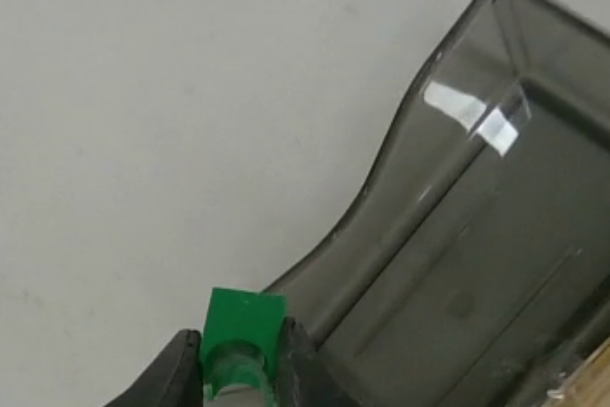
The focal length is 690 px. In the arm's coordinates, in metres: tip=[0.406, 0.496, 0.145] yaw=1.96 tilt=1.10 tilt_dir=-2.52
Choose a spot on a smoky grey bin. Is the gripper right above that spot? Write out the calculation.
Smoky grey bin: pixel (541, 230)
Spot straight below the gripper: (241, 340)
Error right in the image ~ 0.058 m
Error up in the image ~ 0.039 m
Image right, in the arm's axes = (cos(yaw), sin(yaw)) = (cos(1.96), sin(1.96)) = (-0.379, 0.925)
Image up, in the arm's axes = (-sin(yaw), cos(yaw)) = (-0.925, -0.379)
Move = error right * image right + error up * image up = 0.058 * (-0.379, 0.925) + 0.039 * (-0.925, -0.379) = (-0.058, 0.039) m
New position = tip + move = (0.406, 0.496) + (-0.058, 0.039) = (0.348, 0.535) m
Distance to move = sqrt((-0.058)**2 + 0.039**2) = 0.070 m
Lined up (within 0.02 m)? 0.070 >= 0.02, so no
